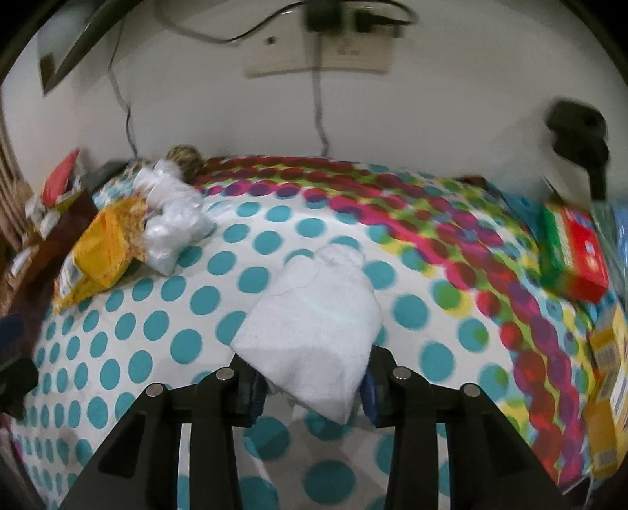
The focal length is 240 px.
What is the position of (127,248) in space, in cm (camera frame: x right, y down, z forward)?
(-14.5, -1.4, 14.9)

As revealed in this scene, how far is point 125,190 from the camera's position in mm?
304

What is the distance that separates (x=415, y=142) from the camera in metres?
0.235

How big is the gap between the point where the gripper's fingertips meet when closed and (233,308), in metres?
0.058

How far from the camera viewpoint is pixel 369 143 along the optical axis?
0.256 metres

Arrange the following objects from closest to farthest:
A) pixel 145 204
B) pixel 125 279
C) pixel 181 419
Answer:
pixel 181 419 < pixel 125 279 < pixel 145 204

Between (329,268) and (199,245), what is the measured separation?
0.147 metres

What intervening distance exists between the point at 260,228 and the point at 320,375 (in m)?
0.151

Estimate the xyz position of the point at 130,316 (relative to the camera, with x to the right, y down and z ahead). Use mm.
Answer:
(-144, 40, 147)

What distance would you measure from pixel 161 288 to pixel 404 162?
28.7 centimetres

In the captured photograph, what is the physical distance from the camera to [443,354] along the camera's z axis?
119 millimetres

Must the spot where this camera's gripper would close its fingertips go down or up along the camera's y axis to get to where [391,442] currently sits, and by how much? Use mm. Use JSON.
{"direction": "down", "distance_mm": 50}

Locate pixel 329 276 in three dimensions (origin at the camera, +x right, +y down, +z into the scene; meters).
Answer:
(0.006, 0.004, 0.090)

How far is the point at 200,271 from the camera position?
6.85 inches

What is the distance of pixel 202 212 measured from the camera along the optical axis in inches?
7.39

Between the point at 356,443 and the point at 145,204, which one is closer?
the point at 356,443

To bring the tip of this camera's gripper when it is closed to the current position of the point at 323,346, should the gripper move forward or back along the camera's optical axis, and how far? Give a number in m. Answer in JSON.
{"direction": "back", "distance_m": 0.051}

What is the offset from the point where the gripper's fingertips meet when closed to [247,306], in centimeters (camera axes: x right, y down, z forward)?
(-4.3, -1.0, 2.1)

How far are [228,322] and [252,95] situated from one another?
27.1 cm

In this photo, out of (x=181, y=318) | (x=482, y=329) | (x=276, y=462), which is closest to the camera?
(x=276, y=462)

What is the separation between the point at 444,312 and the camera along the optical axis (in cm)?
13.6

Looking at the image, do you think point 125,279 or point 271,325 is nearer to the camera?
point 271,325

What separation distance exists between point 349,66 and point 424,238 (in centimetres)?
19.5

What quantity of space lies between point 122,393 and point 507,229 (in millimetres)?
355

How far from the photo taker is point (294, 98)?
0.236 m

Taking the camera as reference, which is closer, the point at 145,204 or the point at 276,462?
the point at 276,462

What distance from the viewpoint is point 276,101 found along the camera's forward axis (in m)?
0.244
